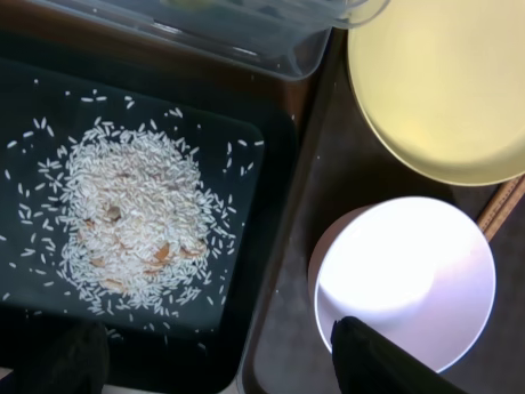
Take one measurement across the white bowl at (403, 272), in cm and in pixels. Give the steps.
Actual size: about 12.4 cm
Edges: (311, 261), (493, 296)
Size in pixels = sqrt((493 - 311)^2 + (296 - 261)^2) = 185 px
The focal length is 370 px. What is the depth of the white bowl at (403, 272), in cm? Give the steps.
Distance from the camera = focal length * actual size / size in pixels = 370 * 12.4 / 185 = 24.8 cm
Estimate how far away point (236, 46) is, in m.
0.239
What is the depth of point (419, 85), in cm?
25.8
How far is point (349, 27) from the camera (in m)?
0.227
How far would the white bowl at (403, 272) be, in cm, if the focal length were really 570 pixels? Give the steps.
Distance from the camera = focal length * actual size / size in pixels = 570 * 12.4 / 185 = 38.2 cm
